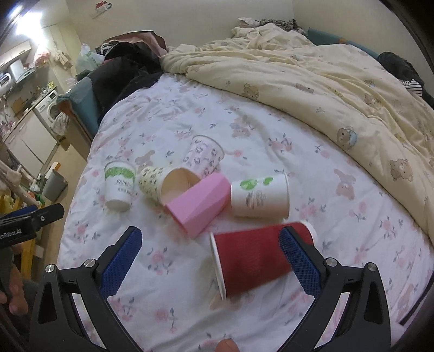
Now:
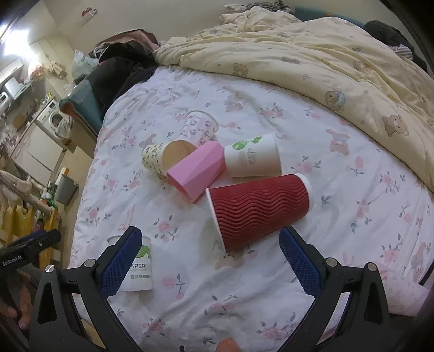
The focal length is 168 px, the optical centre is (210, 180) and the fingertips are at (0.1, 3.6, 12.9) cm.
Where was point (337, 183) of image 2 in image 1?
[339, 229]
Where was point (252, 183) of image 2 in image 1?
[261, 232]
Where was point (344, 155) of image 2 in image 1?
[349, 199]
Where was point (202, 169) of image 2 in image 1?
[206, 207]
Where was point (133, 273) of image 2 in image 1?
[123, 303]
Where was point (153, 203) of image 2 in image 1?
[147, 231]
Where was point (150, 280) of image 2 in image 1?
[141, 311]
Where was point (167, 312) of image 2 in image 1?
[159, 344]
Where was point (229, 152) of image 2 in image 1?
[236, 191]
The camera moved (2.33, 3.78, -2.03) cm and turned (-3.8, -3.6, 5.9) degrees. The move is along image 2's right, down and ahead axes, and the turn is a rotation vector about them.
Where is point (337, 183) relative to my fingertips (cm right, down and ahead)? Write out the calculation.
Same point in image 1: (339, 229)
Lens distortion: too large to triangulate
Depth by eye ≈ 21.0 cm
Right of the camera ≈ 20.1 cm
Down from the camera ≈ 0.4 cm
From the fingertips = (right, down, depth) - fingertips = (20.1, 0.4, 21.0) - (0.1, 3.6, 12.9) = (20.0, -3.2, 8.1) cm
Between the fingers? no
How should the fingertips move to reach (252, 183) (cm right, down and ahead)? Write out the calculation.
Same point in image 1: (261, 232)
Lens distortion: too large to triangulate
Depth by eye ≈ 19.8 cm
Right of the camera ≈ 5.1 cm
Down from the camera ≈ 0.4 cm
From the fingertips = (right, down, depth) - fingertips = (5.1, 0.4, 19.8) - (0.1, 3.6, 12.9) = (5.0, -3.2, 6.9) cm
Between the fingers? no
